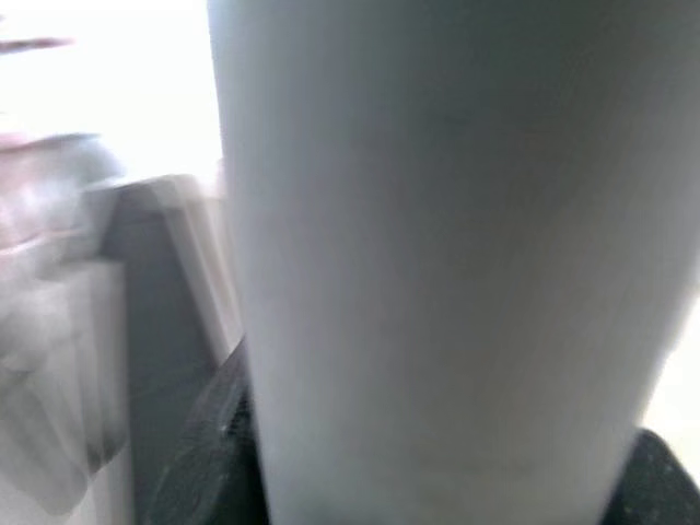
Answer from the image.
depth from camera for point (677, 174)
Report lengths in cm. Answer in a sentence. Relative to the camera, point (677, 174) sits at a depth of 4.4 cm.
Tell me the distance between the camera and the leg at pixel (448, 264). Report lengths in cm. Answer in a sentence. Looking through the camera, the leg at pixel (448, 264) is about 4.5 cm away.
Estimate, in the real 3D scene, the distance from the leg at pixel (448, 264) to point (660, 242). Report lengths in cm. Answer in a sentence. A straight line from the leg at pixel (448, 264) to point (660, 242) would be 2.3 cm long.
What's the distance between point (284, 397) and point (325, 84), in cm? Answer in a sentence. Point (325, 84) lies at a distance from point (284, 397) of about 4.1 cm.
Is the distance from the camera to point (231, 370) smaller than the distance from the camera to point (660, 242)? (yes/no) no
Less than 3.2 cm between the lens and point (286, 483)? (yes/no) no
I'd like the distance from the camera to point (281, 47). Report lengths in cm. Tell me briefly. The distance from the camera to point (281, 47) is 4.3 cm.
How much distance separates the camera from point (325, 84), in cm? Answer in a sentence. From where the picture was taken, point (325, 84) is about 4.3 cm away.
